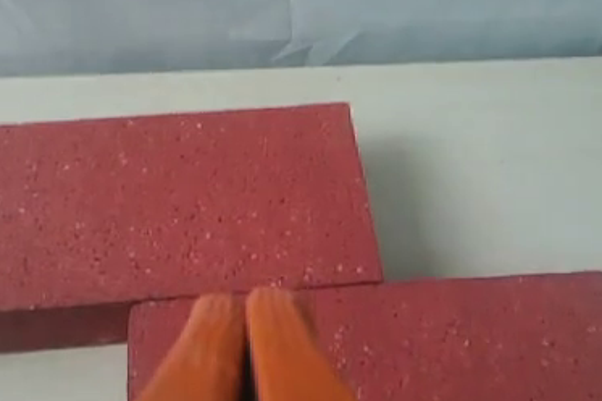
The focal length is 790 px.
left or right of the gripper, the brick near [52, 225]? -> Left, I think.
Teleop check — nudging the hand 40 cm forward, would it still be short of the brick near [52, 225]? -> no
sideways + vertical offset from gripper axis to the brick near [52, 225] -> It's 9.9 cm to the left and 11.2 cm down in the gripper's frame.
